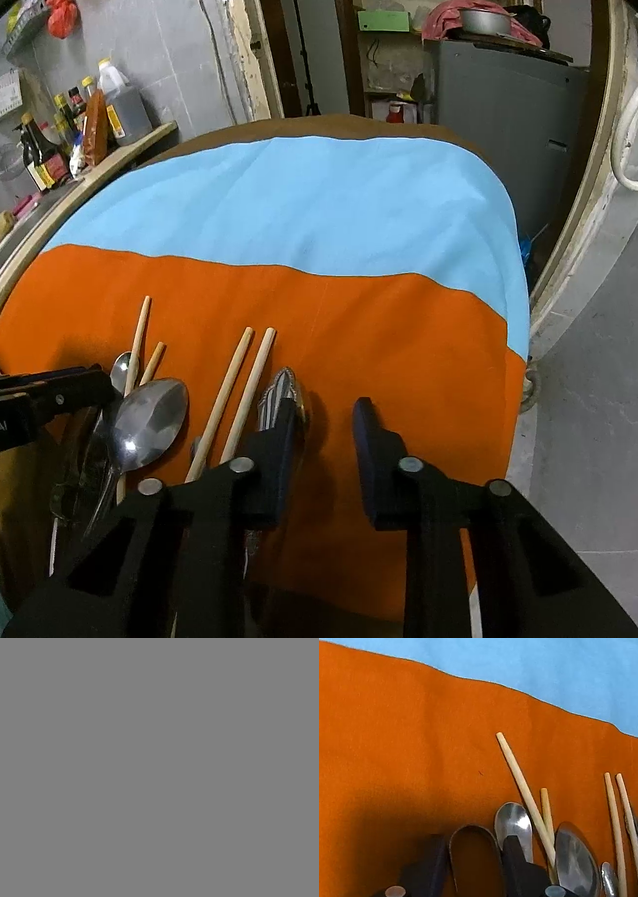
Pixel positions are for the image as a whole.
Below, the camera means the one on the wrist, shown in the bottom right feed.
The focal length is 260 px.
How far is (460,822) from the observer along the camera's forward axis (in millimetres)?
125

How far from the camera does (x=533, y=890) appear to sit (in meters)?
0.082

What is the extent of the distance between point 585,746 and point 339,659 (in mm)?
168

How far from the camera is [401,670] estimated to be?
147 millimetres

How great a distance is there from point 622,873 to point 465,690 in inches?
5.93

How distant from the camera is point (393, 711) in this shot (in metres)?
0.136

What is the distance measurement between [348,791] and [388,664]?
0.081 m

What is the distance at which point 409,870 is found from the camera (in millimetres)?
91

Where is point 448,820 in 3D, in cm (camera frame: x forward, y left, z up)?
(12.4, 1.4, -2.6)

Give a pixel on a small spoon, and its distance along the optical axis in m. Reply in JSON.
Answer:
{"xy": [513, 819], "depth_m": 0.130}

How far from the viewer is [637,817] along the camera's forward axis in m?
0.161

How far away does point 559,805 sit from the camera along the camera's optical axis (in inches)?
5.72

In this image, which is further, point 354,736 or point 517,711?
point 517,711

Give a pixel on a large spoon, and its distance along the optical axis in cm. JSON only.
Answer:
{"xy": [577, 860], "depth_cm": 13.1}

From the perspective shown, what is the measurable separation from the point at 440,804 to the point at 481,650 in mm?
112

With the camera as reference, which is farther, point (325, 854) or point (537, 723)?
point (537, 723)

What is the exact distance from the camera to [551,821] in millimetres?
137

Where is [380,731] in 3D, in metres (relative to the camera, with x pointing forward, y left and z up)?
(0.129, 0.050, 0.019)
